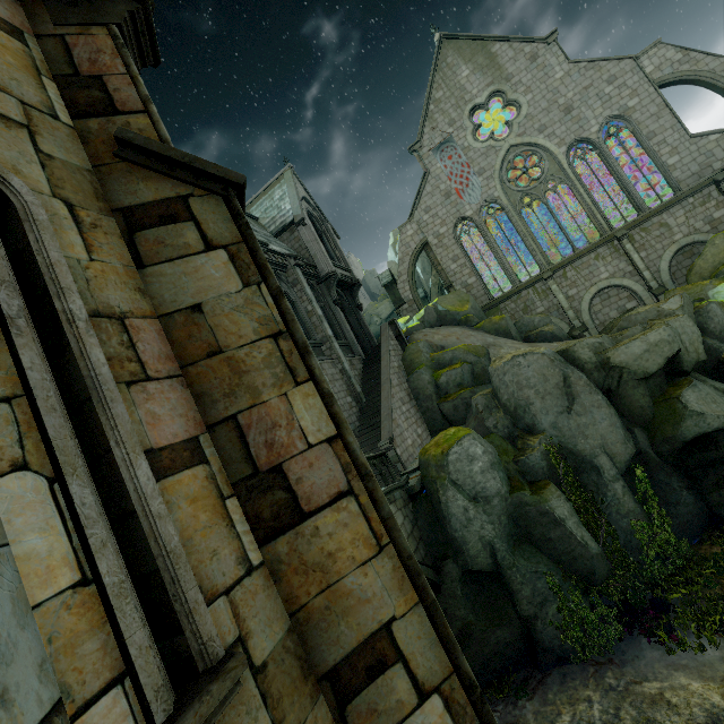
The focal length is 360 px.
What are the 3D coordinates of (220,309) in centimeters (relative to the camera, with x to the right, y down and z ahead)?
(-111, -41, 284)

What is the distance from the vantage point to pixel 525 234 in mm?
26547

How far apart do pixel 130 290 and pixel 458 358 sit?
738 inches

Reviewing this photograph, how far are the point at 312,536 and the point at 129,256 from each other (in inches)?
97.8

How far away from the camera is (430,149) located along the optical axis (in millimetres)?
28844

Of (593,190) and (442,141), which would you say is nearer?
(442,141)

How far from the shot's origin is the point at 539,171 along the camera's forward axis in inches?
1594

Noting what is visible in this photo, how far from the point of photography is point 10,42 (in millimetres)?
2795

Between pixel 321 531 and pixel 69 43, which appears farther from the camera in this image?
pixel 69 43

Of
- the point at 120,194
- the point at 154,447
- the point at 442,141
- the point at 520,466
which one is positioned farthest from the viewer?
the point at 442,141

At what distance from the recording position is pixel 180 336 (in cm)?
269

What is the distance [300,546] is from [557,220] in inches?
1170

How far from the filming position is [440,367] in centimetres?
2034

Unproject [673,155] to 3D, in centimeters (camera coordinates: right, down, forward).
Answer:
(1990, -1318, 2311)

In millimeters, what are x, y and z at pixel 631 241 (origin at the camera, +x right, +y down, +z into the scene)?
(17888, -7988, 24000)

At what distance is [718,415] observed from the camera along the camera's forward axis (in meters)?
11.4

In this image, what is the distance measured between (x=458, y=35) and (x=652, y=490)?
3290cm

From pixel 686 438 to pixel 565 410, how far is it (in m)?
3.51

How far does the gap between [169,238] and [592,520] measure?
13632mm

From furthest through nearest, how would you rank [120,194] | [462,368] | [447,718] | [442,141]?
[442,141], [462,368], [120,194], [447,718]

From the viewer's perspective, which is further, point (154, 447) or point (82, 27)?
point (82, 27)

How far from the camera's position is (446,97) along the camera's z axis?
92.5 feet

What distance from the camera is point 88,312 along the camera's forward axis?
2.25m
